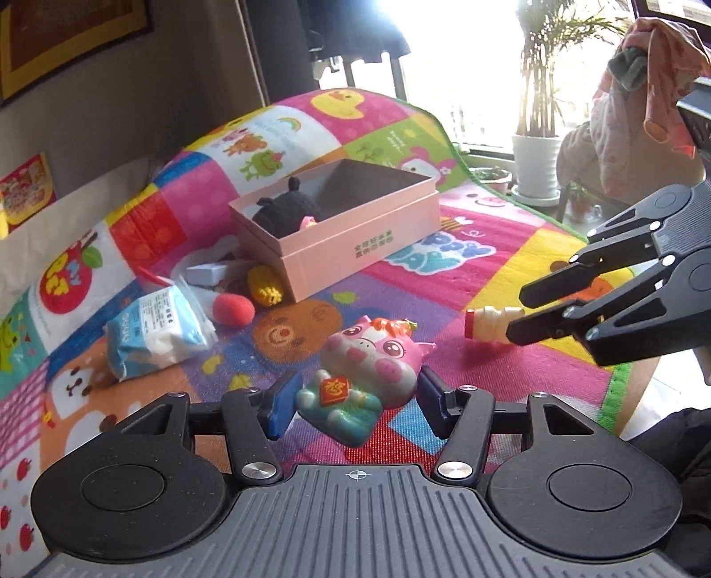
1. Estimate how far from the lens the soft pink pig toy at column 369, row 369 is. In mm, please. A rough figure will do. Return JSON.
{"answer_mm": 131}
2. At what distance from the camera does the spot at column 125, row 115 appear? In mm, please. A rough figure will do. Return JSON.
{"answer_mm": 890}
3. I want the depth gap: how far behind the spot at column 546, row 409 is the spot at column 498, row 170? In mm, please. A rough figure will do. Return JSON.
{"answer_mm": 1850}
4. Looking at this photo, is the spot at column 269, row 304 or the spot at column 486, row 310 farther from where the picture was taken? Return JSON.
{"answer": "spot at column 269, row 304"}
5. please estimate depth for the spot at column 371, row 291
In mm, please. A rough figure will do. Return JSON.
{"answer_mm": 318}
